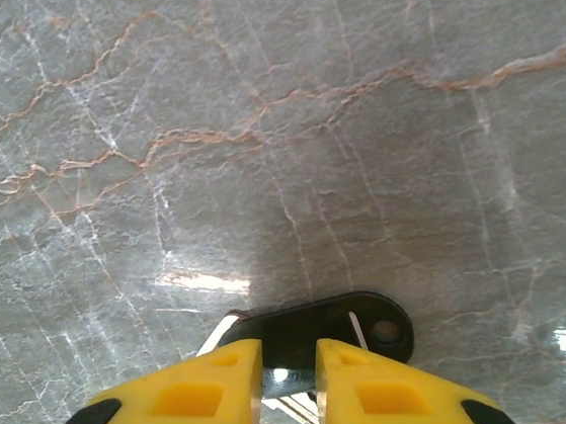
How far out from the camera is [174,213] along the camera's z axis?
98mm

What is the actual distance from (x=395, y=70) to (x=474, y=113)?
0.67 inches

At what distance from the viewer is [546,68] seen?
0.227 ft

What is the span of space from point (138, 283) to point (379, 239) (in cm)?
6.5

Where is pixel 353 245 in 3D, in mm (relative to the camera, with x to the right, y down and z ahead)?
(16, 7, 88)

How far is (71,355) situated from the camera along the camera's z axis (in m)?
0.121

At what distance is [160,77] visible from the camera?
89 millimetres

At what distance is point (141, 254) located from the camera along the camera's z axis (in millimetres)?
104

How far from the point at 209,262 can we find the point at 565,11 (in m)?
0.088

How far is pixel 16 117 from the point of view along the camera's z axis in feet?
0.335

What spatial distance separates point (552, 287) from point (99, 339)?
0.116 metres

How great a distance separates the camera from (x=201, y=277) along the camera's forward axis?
0.330ft

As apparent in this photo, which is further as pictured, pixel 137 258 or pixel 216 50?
pixel 137 258

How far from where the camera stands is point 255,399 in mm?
83

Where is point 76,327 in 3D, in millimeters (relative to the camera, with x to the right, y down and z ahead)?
(-61, 34, 117)

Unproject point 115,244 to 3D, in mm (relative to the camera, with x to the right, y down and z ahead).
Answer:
(-44, 9, 105)

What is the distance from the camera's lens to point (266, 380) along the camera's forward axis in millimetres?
99

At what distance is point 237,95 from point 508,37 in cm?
5.3

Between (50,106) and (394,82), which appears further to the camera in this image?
(50,106)

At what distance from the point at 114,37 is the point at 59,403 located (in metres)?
0.114
